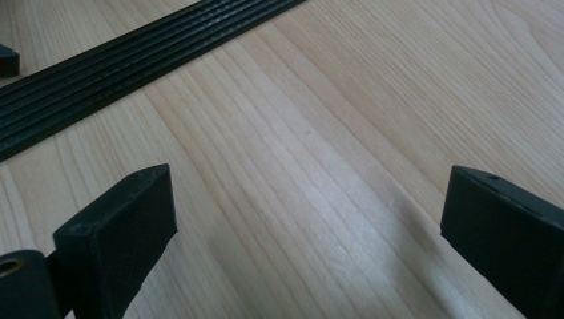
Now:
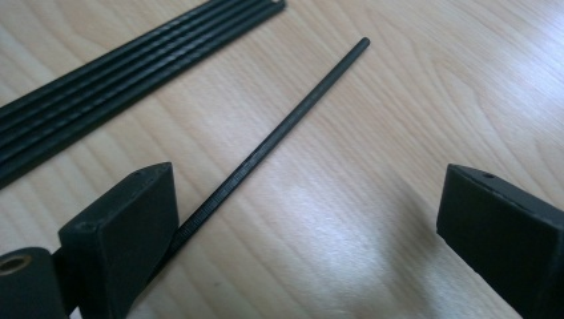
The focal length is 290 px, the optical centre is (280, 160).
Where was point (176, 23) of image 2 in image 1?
out of view
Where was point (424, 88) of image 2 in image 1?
[481, 19]
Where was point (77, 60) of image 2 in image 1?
out of view
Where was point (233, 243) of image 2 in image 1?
[320, 109]
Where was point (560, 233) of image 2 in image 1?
on the gripper
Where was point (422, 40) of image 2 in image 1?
out of view
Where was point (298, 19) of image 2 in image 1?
out of view
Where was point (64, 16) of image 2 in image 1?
out of view
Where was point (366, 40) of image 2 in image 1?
out of view
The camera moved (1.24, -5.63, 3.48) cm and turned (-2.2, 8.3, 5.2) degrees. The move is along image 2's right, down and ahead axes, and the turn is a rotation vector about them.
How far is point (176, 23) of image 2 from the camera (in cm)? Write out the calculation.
Same point in image 1: out of view, so can't triangulate
Depth ≈ 12.3 cm
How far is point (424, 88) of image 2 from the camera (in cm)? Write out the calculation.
Same point in image 1: (481, 19)
Lens distortion: small
Corrected for the turn = (481, 19) rotated by (2.2, -8.3, -5.2) degrees = (415, 2)
Parallax in y = 2 - 88 = -86 px
Pixels from centre = 2 - 160 = -158 px
Depth = (focal length × move down - pixels from centre × move ahead) / parallax = (290 × (-5.63) - (-158) × 3.48) / (-86) = (-1632.7 - (-549.84)) / (-86) = -1082.86 / (-86) = 12.6 cm
